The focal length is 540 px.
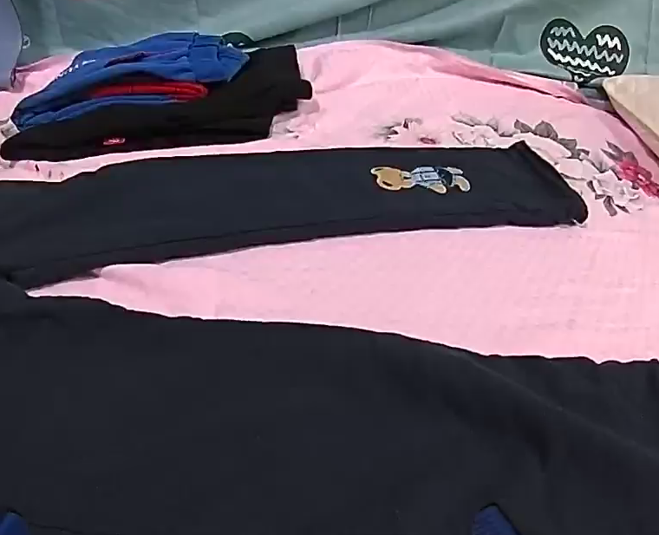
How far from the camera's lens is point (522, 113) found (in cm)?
61.4

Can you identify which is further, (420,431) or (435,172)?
(435,172)

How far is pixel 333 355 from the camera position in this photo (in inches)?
9.45

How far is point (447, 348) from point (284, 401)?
8.6 cm

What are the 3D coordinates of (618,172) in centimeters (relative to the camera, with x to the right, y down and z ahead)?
(32.0, -11.5, 52.3)

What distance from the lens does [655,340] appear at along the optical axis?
0.964 ft

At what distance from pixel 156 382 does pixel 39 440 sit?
0.058 m

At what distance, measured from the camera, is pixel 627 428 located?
0.205m

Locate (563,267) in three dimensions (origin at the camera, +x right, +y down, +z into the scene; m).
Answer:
(0.167, -0.005, 0.356)

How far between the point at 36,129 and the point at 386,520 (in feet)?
1.668

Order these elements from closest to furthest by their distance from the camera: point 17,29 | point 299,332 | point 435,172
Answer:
point 299,332
point 435,172
point 17,29

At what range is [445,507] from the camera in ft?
0.570

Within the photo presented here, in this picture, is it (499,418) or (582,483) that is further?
(499,418)

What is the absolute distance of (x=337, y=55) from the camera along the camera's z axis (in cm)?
65.4

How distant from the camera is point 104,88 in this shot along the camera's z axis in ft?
1.644

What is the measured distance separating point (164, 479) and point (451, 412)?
0.119m

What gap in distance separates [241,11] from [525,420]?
676mm

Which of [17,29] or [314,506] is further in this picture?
[17,29]

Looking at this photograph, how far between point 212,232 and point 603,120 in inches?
21.96

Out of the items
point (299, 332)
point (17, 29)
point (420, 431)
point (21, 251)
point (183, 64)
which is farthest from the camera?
point (17, 29)

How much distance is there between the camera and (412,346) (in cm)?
24.9

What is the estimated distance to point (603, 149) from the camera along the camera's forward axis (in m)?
0.566

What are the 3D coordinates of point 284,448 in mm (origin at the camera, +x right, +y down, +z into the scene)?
(-16, 68, 193)
